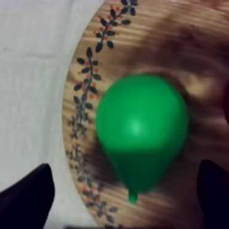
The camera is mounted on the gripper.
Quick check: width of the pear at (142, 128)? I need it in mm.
58
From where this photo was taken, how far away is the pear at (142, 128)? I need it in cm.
13.5
